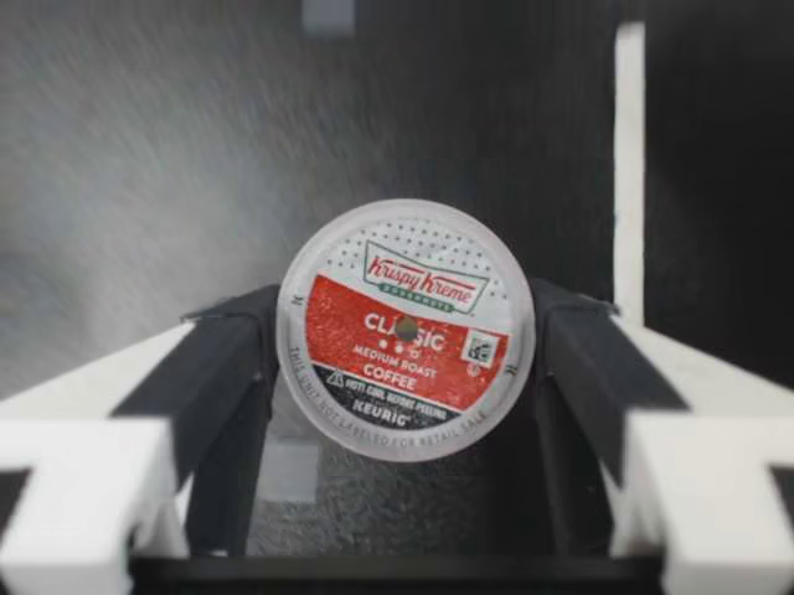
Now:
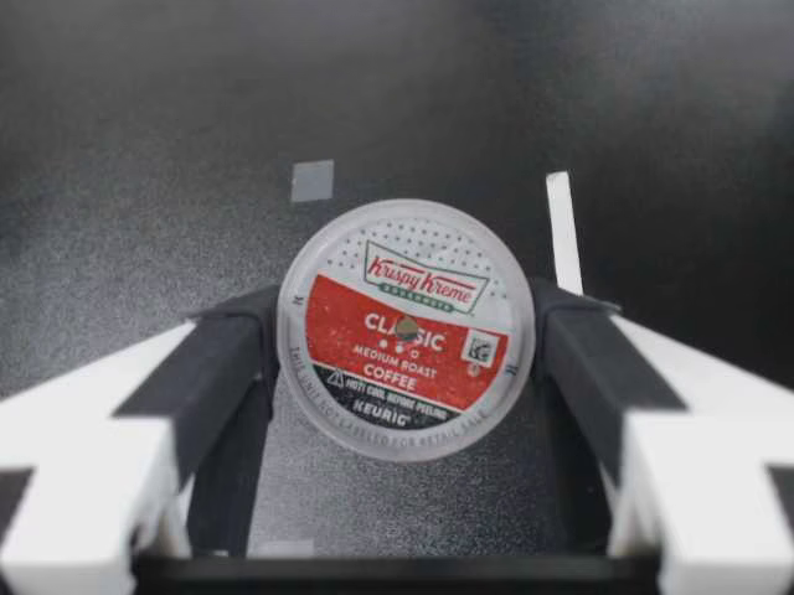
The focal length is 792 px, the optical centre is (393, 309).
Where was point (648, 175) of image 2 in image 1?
[738, 47]
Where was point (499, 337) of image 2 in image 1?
moved
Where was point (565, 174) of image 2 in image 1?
[639, 34]
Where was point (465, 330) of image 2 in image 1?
moved
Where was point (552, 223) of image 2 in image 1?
[618, 97]
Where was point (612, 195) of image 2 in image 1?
[692, 68]
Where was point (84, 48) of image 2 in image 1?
out of view
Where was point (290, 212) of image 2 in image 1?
[304, 48]
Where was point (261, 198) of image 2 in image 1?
[268, 26]
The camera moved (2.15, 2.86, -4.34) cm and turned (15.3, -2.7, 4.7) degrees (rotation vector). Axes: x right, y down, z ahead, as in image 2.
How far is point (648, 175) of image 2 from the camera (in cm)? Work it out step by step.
In image 1: (738, 47)
Lens distortion: small
Without the rotation = (738, 47) rotated by (-15.3, 2.7, -4.7) degrees = (750, 237)
Disparity in x = 750 - 648 = 102 px
Pixels from centre = 750 - 393 = 357 px
Depth = (focal length * move right - pixels from centre * move ahead) / disparity = (792 * 2.15 - 357 * (-4.34)) / 102 = (1702.8 - (-1549.38)) / 102 = 3252.18 / 102 = 31.9 cm
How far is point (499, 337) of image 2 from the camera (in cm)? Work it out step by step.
In image 1: it moved, so can't triangulate
Depth: about 11.5 cm
